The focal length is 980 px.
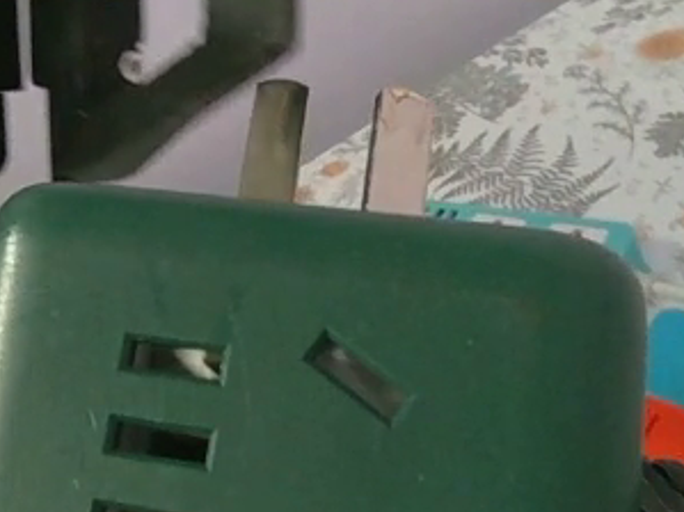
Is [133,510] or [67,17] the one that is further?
[67,17]

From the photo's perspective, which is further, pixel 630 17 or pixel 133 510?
pixel 630 17

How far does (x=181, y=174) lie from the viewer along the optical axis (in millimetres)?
769

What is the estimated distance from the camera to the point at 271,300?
83 millimetres

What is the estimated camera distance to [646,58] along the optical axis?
69.9 centimetres

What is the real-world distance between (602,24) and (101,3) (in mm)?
625

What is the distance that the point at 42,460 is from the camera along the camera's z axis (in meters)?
0.082

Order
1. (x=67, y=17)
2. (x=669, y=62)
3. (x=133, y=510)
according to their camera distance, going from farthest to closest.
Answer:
1. (x=669, y=62)
2. (x=67, y=17)
3. (x=133, y=510)

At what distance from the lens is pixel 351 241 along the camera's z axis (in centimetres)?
8.5

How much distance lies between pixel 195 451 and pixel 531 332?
29mm

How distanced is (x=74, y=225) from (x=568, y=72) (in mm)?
676

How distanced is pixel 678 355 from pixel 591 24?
1.183 ft

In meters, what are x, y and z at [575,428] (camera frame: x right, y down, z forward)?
(0.018, 0.013, 0.080)

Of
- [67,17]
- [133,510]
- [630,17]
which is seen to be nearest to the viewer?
[133,510]

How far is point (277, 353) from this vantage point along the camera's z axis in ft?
0.271

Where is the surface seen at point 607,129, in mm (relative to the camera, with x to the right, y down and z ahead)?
(172, -84, 657)

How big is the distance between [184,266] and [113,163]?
0.371ft

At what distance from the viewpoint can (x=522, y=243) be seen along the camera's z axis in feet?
0.276

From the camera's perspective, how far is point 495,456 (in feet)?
0.260

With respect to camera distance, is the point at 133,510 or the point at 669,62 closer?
the point at 133,510

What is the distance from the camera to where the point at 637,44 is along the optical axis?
0.717 metres

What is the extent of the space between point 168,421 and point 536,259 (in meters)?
0.033

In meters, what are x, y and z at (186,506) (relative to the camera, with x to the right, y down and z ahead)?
(-0.013, 0.020, 0.081)
